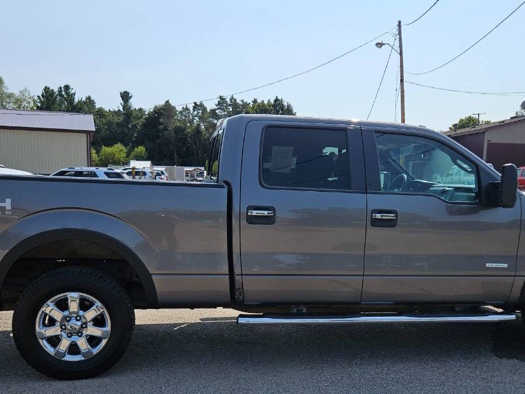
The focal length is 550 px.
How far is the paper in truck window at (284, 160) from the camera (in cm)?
456.6
